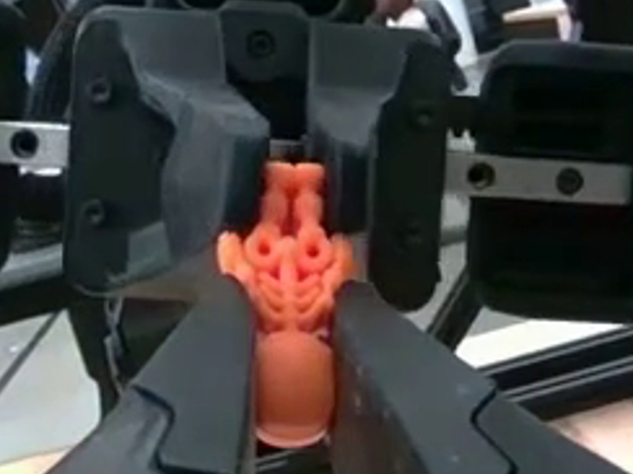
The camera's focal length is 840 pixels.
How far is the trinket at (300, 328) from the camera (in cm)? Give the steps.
Actual span ≈ 3.5 cm
Edge pixels: (264, 168), (324, 435)
Apparent span = sqrt((324 - 264)^2 + (435 - 168)^2) = 274 px
Distance = focal length * actual span / apparent span = 840 * 3.5 / 274 = 10.7 cm
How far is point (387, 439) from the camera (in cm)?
7.7
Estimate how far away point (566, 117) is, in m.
0.195
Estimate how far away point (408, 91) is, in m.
0.168
